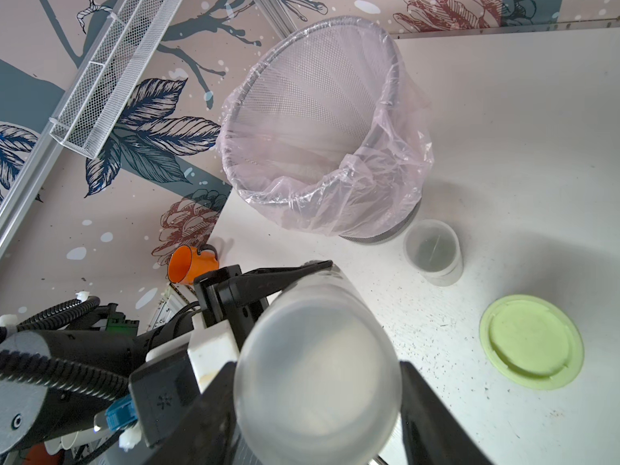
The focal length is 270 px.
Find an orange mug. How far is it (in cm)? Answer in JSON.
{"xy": [192, 261], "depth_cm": 62.7}
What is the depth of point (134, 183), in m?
0.642
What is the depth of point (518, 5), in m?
0.489
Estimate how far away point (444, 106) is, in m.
0.518
